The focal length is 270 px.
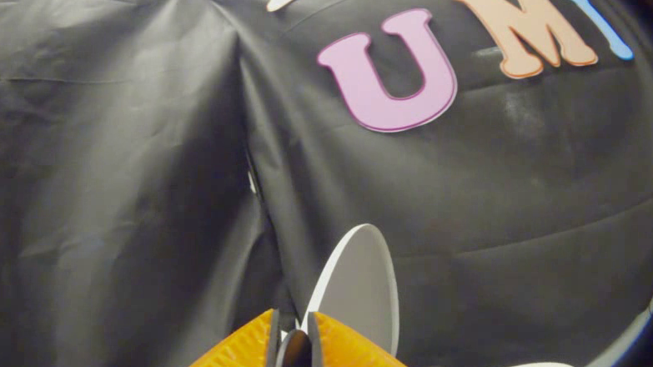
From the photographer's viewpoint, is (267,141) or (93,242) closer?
(93,242)

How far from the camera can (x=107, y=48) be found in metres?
0.467

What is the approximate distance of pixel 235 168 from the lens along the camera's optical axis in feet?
1.988

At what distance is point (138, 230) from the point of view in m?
0.373

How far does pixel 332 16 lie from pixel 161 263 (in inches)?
31.32

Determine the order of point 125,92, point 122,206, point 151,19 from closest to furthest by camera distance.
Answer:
1. point 122,206
2. point 125,92
3. point 151,19

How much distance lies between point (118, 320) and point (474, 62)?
0.862 metres

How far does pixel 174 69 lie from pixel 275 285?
699 mm

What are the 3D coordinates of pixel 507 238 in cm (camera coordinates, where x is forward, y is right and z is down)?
(40.5, 34.1, 11.3)

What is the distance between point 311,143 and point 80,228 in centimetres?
53.0

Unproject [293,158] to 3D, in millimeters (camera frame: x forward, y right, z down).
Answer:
(635, -77, -70)

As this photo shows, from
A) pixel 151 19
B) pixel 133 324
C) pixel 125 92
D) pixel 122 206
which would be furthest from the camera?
pixel 151 19

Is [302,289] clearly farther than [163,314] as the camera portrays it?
Yes

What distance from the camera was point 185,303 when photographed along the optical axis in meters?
0.380

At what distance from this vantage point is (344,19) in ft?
1.955

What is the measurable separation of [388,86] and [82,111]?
69.4 centimetres

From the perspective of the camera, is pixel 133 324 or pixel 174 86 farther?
pixel 174 86

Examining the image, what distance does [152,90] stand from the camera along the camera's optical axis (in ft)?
1.738

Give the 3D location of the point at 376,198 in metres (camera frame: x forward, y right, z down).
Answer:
(0.538, 0.102, 0.035)

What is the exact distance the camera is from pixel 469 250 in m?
0.433

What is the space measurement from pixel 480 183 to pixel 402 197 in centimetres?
16.0

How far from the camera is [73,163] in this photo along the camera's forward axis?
337mm

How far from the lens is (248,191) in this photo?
0.607 meters
